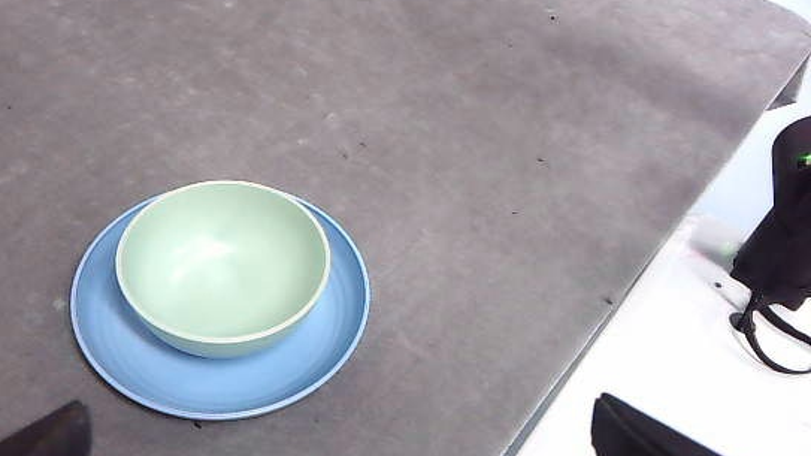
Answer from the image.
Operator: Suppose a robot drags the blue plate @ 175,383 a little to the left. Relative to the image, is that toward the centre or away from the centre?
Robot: away from the centre
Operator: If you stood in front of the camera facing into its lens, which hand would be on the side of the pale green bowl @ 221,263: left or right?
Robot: right
